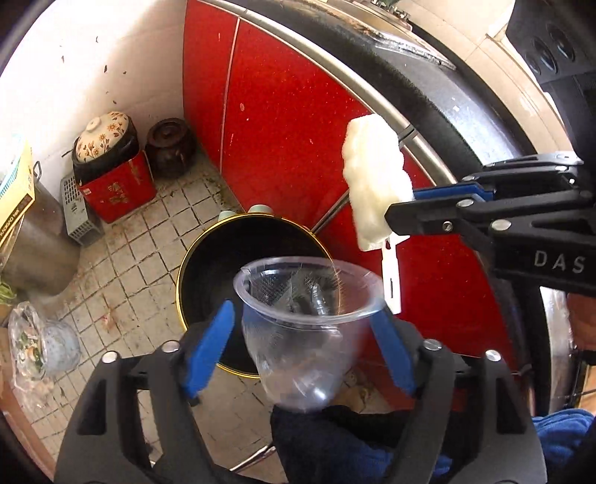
Operator: Estimate the distance from the camera to pixel (263, 414).
Robot: 25.0 inches
Operator: Estimate the distance from the camera to pixel (468, 217).
Robot: 2.8 inches
Operator: Estimate the distance from the camera to pixel (239, 79).
Robot: 14.8 inches
Operator: Estimate the distance from the camera to pixel (465, 371).
Robot: 2.3 inches
Operator: Estimate the distance from the camera to pixel (461, 201).
Robot: 3.2 inches
Operator: Estimate the distance from the camera to pixel (242, 121).
Robot: 18.1 inches
